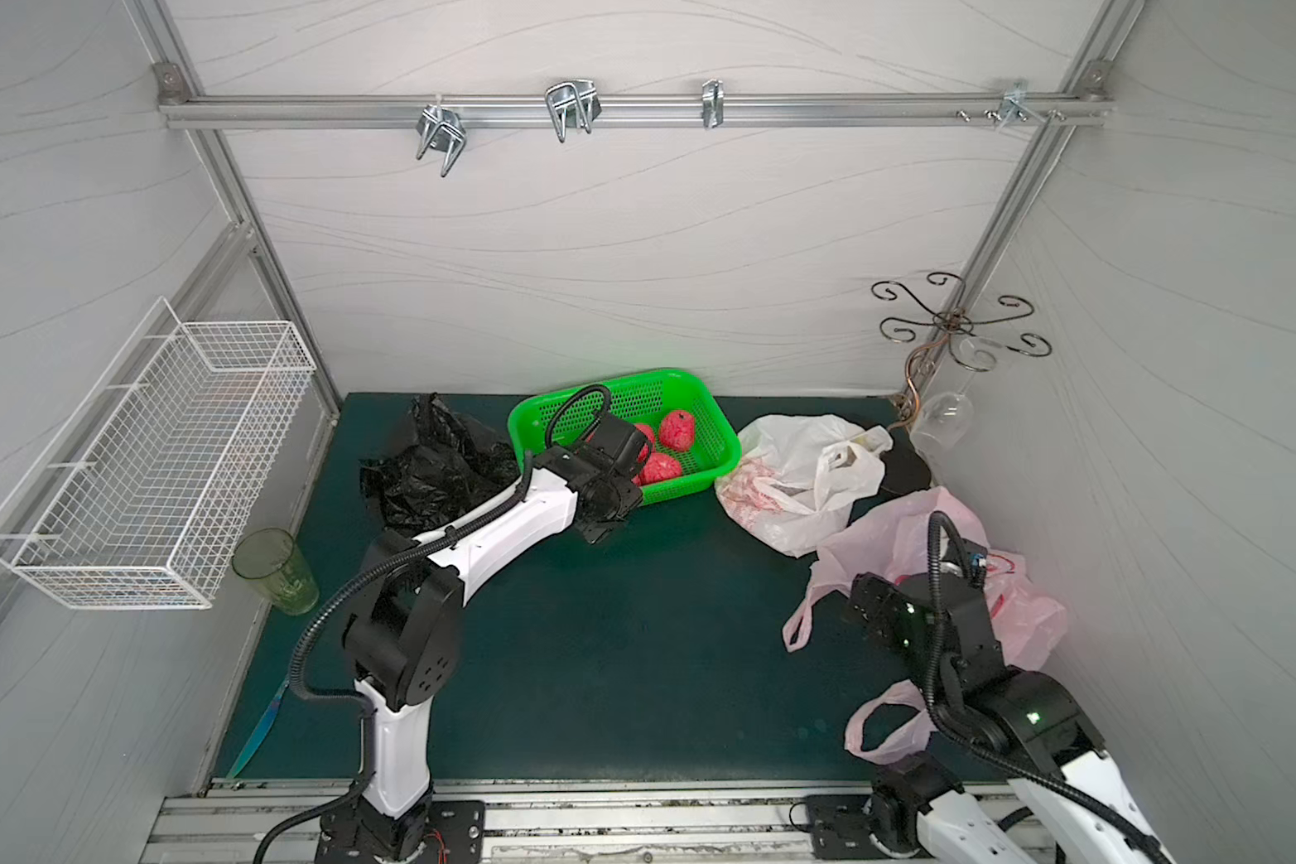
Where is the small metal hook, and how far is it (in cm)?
(712, 108), 80.2 cm
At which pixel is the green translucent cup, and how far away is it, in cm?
(270, 555), 85.7 cm
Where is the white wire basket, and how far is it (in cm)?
(142, 499), 69.6 cm
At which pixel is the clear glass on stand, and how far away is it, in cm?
(947, 415), 89.2 cm
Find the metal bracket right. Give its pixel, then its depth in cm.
(1014, 102), 78.2 cm
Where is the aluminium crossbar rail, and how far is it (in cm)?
(175, 109), 78.6 cm
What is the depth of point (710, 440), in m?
1.12
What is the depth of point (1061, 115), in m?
0.80
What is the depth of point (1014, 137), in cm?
88.3
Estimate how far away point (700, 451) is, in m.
1.14
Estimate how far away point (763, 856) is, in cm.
74.2
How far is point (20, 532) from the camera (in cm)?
56.9
